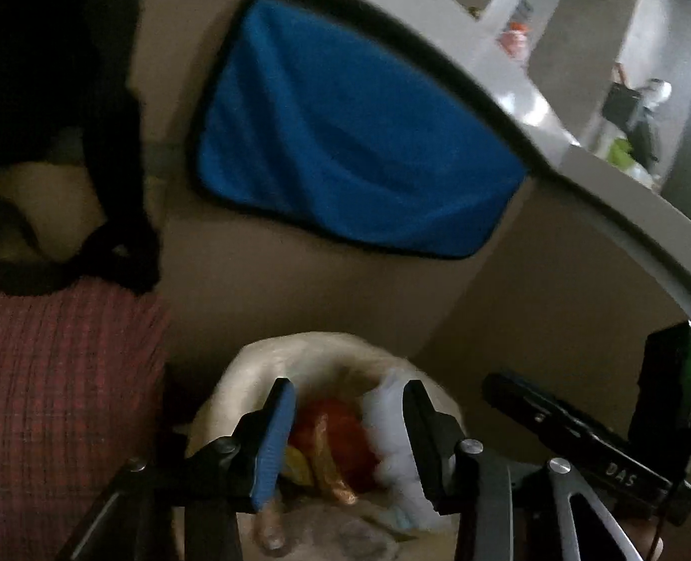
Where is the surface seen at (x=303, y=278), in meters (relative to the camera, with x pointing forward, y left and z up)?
(0.311, 0.043, 0.002)

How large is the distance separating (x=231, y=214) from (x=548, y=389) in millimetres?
405

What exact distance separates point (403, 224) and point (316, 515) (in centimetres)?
26.4

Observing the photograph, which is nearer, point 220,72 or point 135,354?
point 220,72

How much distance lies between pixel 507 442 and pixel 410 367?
20.8 centimetres

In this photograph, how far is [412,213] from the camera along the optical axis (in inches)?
11.81

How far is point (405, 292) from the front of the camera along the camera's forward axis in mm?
389

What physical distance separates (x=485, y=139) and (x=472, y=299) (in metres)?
0.244

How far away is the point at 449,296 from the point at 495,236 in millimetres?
111

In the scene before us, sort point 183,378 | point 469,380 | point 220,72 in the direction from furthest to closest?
point 469,380 → point 183,378 → point 220,72

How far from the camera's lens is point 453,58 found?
197mm

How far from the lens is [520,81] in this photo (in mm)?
224

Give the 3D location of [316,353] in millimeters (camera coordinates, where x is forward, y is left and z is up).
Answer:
(264, 26, -64)

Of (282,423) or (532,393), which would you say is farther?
(532,393)

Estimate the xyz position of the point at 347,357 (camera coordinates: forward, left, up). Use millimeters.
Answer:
(286, -2, -73)

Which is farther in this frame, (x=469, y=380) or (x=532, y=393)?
(x=469, y=380)

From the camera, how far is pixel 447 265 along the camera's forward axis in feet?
1.285

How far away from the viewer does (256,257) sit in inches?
10.84

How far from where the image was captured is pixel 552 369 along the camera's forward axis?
0.311 meters

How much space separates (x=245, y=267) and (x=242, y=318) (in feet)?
0.207

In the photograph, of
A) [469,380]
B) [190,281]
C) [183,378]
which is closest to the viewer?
[190,281]

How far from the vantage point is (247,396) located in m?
0.198

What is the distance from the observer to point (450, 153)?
10.67 inches
